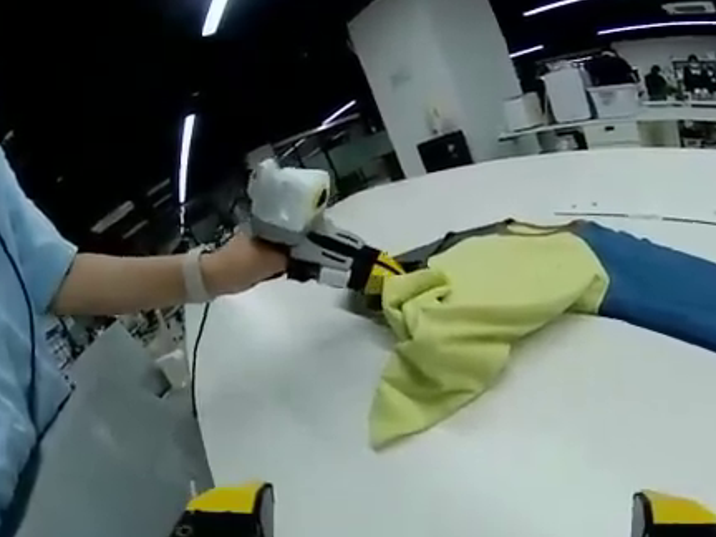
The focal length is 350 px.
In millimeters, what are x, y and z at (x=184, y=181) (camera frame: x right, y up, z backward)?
(-2798, 1444, -4966)

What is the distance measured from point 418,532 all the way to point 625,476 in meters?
0.113

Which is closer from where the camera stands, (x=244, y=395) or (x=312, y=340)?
(x=244, y=395)

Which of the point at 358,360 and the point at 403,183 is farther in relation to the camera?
the point at 403,183

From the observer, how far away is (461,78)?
253.9 centimetres

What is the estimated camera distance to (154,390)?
1532 mm

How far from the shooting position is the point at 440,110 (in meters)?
2.690

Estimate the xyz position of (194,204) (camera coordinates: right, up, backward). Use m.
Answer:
(-2.635, 1.081, -5.100)

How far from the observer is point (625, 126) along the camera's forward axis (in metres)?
1.565

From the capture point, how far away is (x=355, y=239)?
1.320ft

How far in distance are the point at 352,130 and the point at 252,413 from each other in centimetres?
538.7

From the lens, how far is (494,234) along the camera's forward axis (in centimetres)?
47.3

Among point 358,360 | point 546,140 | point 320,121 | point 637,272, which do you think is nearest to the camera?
point 637,272

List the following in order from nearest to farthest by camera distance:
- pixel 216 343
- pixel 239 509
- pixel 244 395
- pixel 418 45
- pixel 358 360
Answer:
pixel 239 509
pixel 358 360
pixel 244 395
pixel 216 343
pixel 418 45

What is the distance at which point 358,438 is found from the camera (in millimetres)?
233

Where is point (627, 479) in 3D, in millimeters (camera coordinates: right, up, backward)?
(125, -99, -106)

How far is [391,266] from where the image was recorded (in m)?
0.379

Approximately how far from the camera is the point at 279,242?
358 millimetres

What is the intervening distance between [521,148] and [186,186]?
4725 millimetres

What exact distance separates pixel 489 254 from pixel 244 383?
347mm

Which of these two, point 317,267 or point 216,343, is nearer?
point 317,267

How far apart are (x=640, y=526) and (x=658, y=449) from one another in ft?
0.301

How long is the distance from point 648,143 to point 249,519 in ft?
8.490
